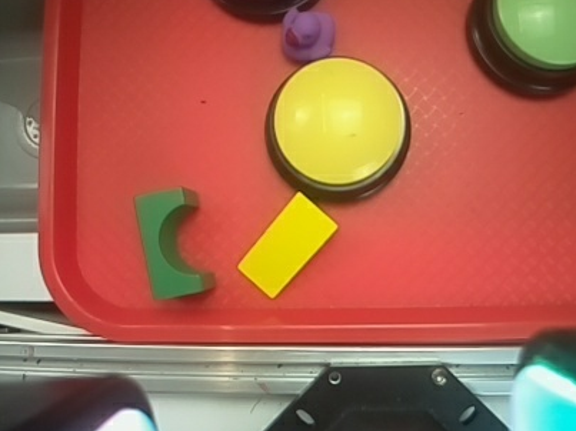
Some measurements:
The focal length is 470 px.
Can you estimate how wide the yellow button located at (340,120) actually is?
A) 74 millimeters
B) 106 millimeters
A) 74 millimeters
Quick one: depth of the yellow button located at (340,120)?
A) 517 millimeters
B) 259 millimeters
B) 259 millimeters
